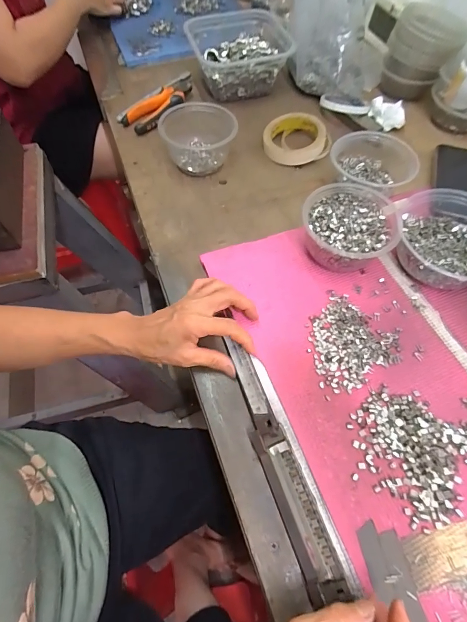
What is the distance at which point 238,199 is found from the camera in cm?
51.8

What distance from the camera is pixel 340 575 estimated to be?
28.7 cm

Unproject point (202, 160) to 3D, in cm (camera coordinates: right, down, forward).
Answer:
(-4.9, -23.4, 52.8)

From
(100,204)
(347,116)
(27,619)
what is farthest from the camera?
(100,204)

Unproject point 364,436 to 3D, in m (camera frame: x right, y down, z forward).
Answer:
(0.131, 0.126, 0.347)

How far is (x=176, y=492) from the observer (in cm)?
50.0

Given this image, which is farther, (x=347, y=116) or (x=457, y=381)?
(x=347, y=116)

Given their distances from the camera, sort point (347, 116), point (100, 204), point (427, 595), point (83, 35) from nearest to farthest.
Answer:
point (427, 595), point (347, 116), point (83, 35), point (100, 204)

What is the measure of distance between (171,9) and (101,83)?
0.326 m

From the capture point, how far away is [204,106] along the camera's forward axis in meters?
0.519

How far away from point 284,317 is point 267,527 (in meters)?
0.216

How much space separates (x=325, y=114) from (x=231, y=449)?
58.9 cm

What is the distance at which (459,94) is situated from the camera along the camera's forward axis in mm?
546

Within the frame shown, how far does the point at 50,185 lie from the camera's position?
0.650 m

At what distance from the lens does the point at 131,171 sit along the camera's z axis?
538 millimetres

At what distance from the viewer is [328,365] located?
383mm

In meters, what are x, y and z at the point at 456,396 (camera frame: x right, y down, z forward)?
(0.236, 0.091, 0.370)

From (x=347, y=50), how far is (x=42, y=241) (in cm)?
61.8

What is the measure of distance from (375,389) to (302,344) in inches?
3.51

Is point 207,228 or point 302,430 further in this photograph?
point 207,228

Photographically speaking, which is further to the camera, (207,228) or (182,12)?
(182,12)

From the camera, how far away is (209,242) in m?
0.473

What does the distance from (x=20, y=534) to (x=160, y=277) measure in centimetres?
30.0
